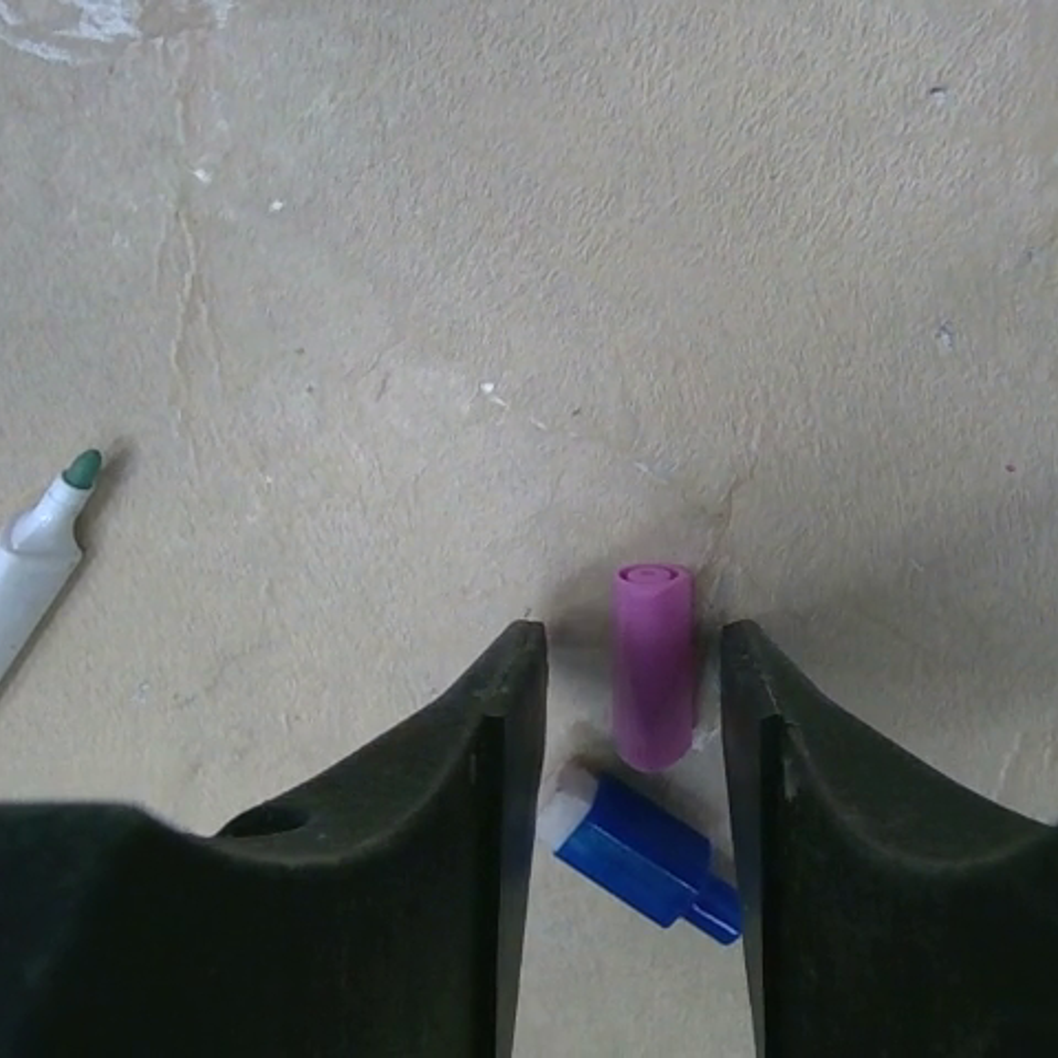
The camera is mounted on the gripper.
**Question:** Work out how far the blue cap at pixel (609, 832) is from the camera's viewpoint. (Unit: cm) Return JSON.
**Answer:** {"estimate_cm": 15.1}

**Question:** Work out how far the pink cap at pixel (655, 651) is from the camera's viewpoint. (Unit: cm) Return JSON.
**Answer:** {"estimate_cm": 14.5}

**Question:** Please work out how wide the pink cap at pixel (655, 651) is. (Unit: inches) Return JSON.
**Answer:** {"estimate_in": 0.5}

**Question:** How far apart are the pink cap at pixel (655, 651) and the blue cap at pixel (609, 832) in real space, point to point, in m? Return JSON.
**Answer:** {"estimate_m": 0.031}

